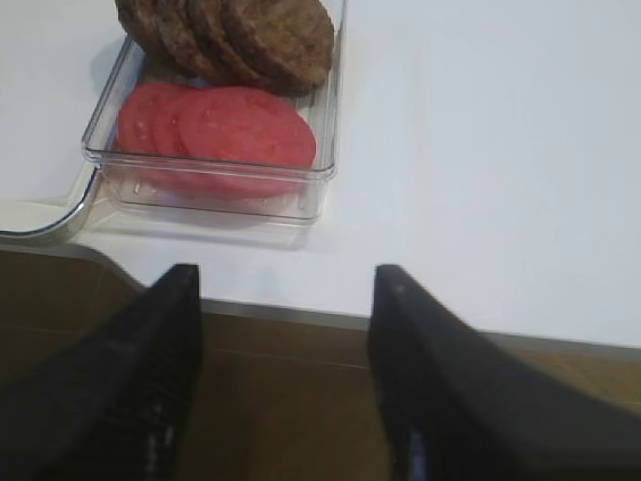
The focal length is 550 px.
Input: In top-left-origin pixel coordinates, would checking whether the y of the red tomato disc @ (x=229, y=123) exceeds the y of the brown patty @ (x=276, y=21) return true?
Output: yes
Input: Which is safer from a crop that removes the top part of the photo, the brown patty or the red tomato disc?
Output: the red tomato disc
